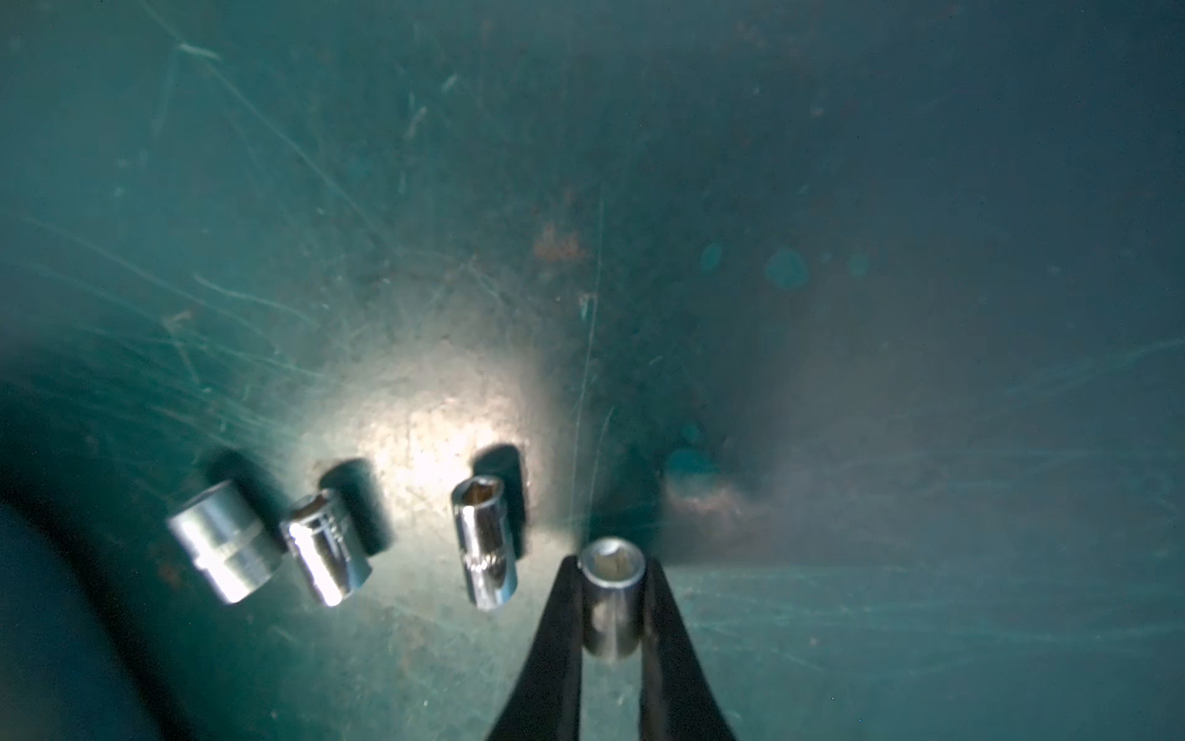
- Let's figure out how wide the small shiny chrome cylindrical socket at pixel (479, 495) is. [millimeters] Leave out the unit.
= 11
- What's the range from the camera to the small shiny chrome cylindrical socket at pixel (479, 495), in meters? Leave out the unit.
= 0.088
